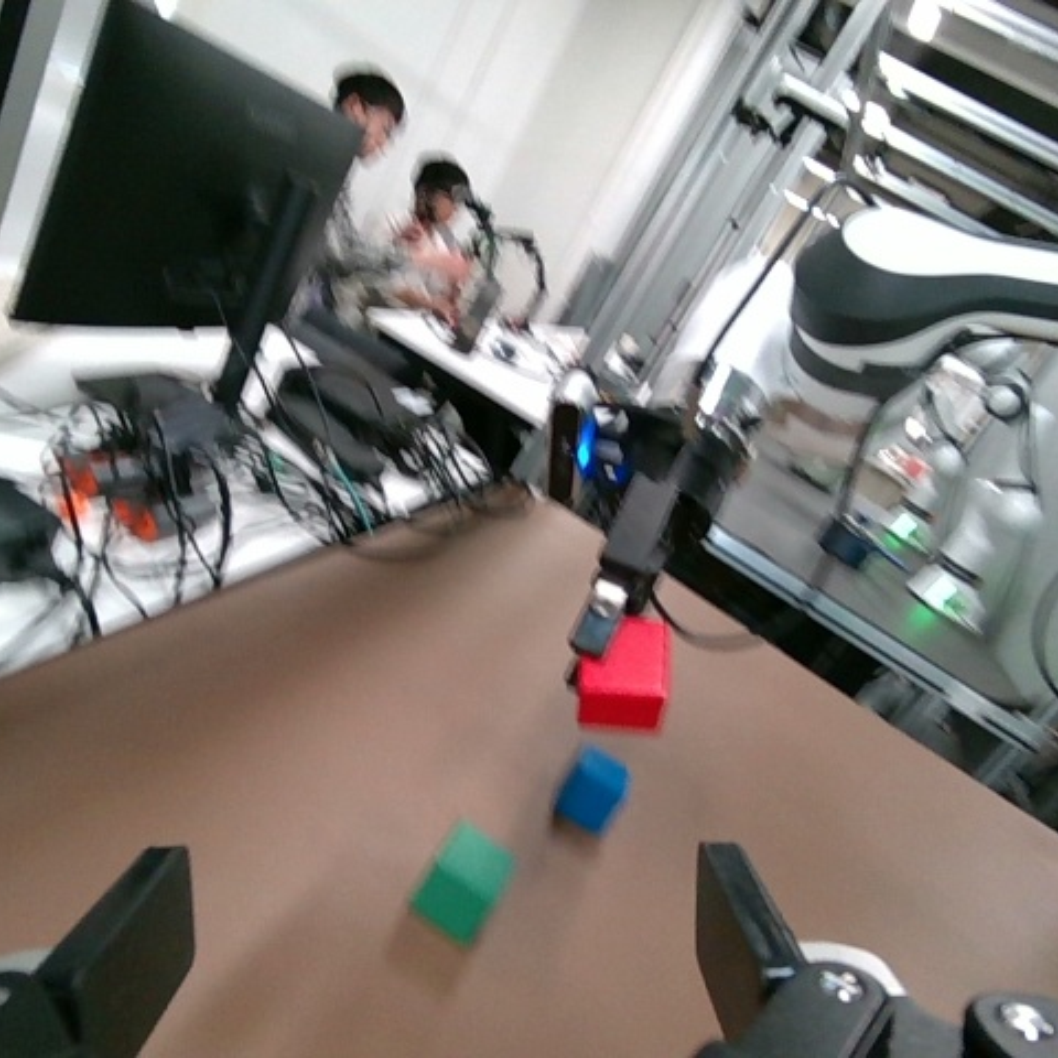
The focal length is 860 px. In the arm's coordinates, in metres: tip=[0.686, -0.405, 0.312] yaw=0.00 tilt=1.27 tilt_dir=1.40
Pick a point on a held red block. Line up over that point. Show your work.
Held red block: pixel (629, 671)
Going straight down, the gripper lands: below the image
Error right in the image: about 0.176 m
Error up in the image: about 0.358 m
Image right, in the arm's axes = (cos(yaw), sin(yaw)) = (cos(0.00), sin(0.00)) = (1.000, 0.000)
Image up, in the arm's axes = (-sin(yaw), cos(yaw)) = (0.000, 1.000)
Move = error right * image right + error up * image up = 0.176 * (1.000, 0.000) + 0.358 * (0.000, 1.000) = (0.176, 0.358) m
New position = tip + move = (0.686, -0.405) + (0.176, 0.358) = (0.862, -0.047) m
Length of the move = sqrt(0.176^2 + 0.358^2) = 0.399 m
Lined up before the move (within 0.02 m)? 0.399 >= 0.02, so no
